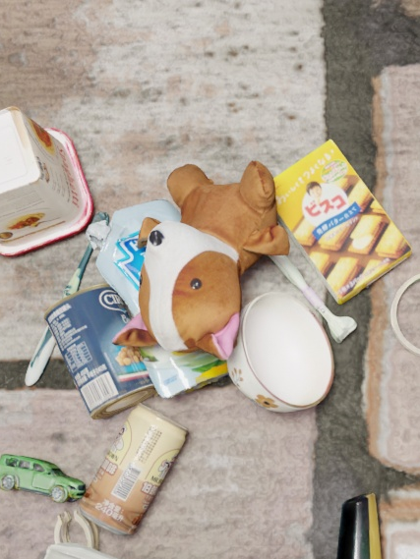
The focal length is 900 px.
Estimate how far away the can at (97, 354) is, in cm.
86.0
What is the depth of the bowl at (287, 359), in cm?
84.5
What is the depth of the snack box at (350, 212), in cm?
88.6
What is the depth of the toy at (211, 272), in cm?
80.6
